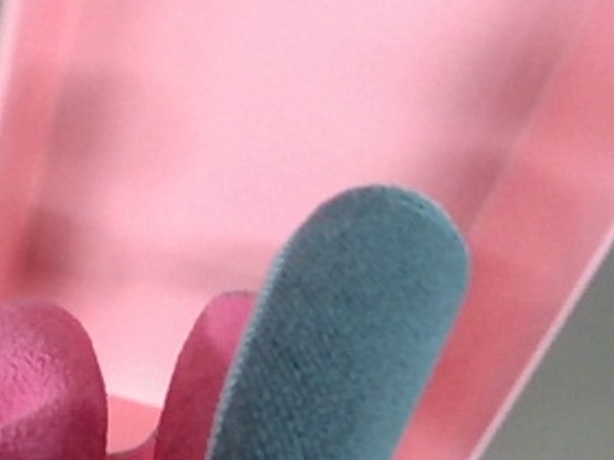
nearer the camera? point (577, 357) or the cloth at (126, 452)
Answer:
The cloth at (126, 452)
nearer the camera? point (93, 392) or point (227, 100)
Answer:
Point (93, 392)
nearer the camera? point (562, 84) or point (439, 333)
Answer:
Point (439, 333)
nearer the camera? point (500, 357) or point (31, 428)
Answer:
Point (31, 428)
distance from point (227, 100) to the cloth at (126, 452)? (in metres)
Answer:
0.247 m
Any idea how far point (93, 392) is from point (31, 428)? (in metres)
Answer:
0.018 m
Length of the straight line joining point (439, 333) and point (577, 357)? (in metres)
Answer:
0.364 m
